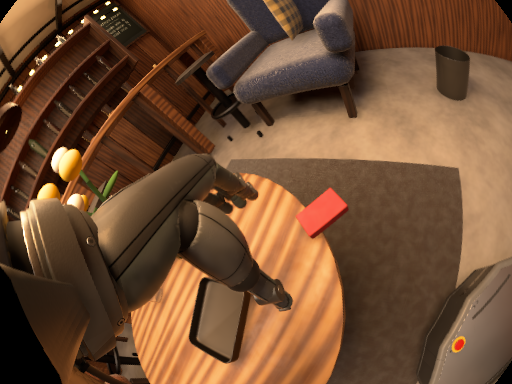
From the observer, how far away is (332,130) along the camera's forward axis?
3.587ft

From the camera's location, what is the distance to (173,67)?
222.7cm

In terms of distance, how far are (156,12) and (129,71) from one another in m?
1.167

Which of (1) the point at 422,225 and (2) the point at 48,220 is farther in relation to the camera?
(1) the point at 422,225

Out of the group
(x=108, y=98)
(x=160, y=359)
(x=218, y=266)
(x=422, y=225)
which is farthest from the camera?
(x=108, y=98)

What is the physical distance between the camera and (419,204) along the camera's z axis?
590mm

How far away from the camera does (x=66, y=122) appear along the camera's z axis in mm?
1010

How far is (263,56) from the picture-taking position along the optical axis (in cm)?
124.3

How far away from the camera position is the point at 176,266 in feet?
1.692

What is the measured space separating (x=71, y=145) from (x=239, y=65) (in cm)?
189.4

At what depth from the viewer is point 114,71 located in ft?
4.277

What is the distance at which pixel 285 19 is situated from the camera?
84.9cm

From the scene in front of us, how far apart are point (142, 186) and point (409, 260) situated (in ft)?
2.791

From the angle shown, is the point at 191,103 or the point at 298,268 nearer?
the point at 298,268

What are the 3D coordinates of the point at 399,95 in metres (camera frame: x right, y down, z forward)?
(0.995, -0.669, 0.884)

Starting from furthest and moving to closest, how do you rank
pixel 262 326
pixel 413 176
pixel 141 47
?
1. pixel 141 47
2. pixel 413 176
3. pixel 262 326

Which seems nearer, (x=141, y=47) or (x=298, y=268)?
(x=298, y=268)

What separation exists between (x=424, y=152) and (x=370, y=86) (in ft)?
2.421

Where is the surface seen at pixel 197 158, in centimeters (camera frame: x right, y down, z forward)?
(-4.0, -2.3, 12.1)

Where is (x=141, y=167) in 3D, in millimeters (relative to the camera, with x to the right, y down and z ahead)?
(-924, -198, 1286)

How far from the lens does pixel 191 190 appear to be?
0.096 m

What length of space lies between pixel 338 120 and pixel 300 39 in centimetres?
72.9

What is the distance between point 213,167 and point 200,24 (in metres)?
2.813
